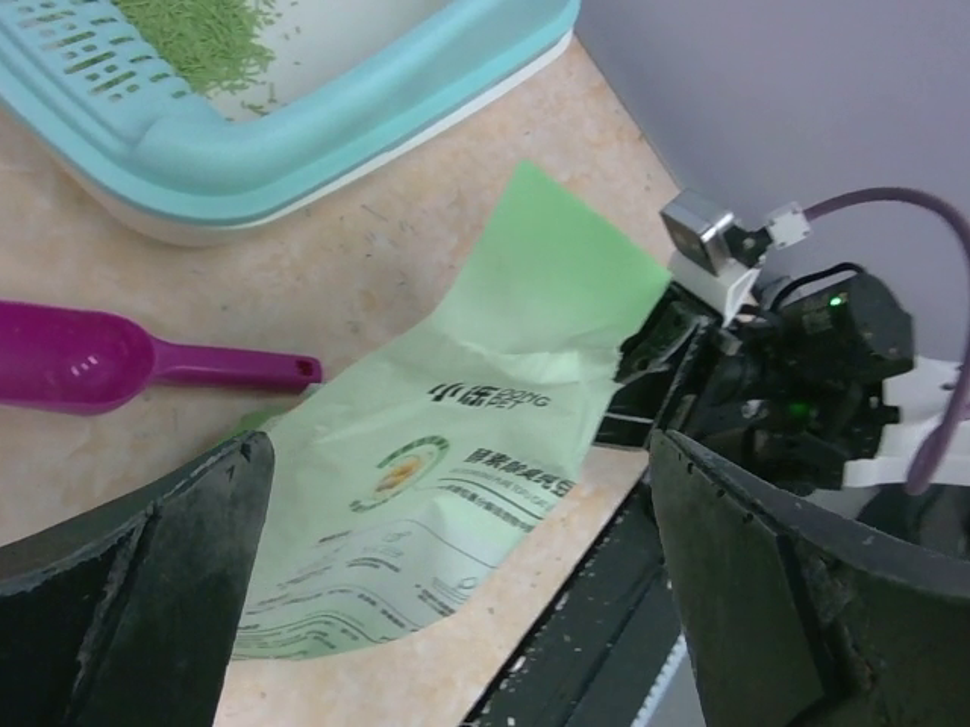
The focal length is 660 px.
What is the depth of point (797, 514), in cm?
9.6
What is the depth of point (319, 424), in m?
0.25
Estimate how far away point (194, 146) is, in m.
0.34
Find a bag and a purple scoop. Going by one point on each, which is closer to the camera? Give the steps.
Bag: pixel (458, 455), depth ≈ 29.8 cm
Purple scoop: pixel (18, 356), depth ≈ 35.0 cm
Compare the depths: 29.8 < 35.0
Closer to the camera: bag
